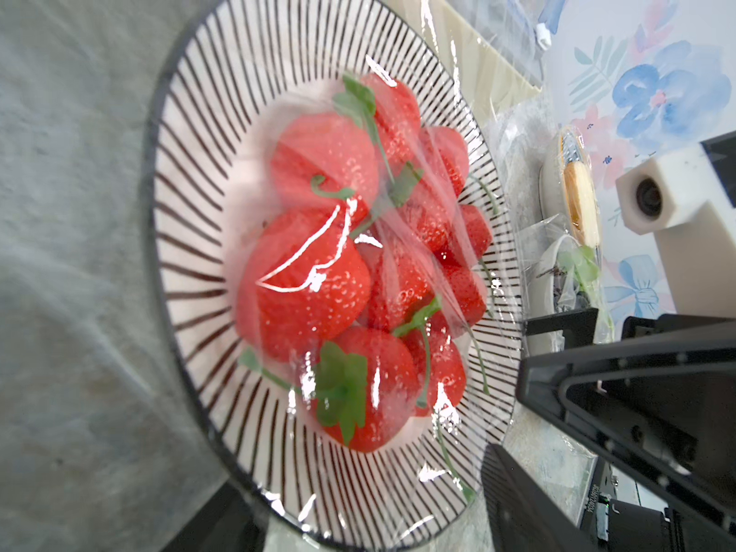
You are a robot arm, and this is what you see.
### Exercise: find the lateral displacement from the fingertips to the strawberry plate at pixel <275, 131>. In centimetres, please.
Left by 4 centimetres.

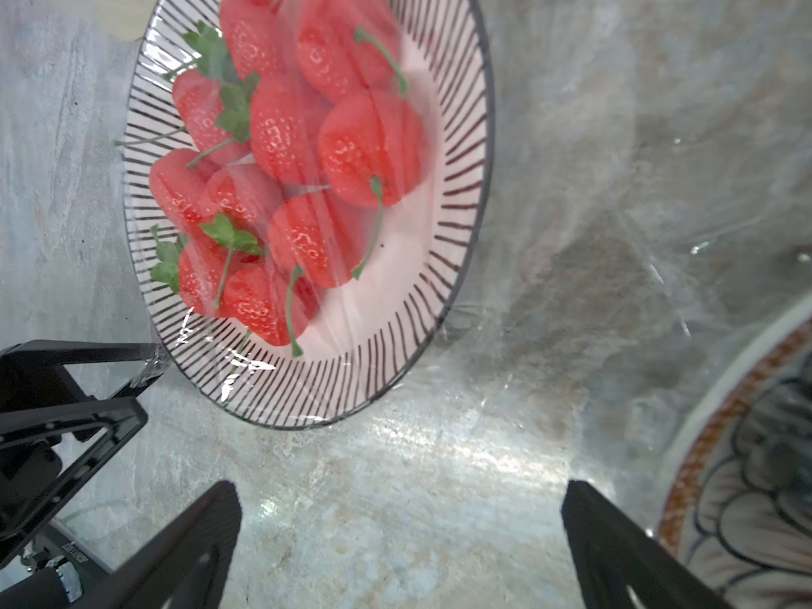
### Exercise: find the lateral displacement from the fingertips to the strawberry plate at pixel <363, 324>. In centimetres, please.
Left by 2 centimetres.

